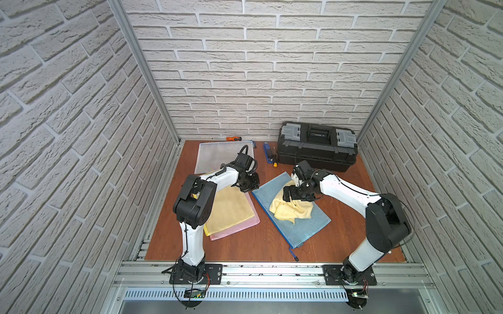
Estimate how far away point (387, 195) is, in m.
0.496
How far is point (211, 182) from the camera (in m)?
0.568
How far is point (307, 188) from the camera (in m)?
0.686
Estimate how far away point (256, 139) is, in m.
1.258
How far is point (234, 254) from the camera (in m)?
0.812
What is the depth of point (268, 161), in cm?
111.8
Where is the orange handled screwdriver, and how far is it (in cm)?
(234, 138), 123.1 cm
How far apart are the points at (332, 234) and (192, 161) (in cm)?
83.2
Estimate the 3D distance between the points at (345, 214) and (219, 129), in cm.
86.1
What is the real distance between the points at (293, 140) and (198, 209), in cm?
62.5
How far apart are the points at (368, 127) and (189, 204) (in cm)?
110.3
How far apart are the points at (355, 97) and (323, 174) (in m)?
0.622
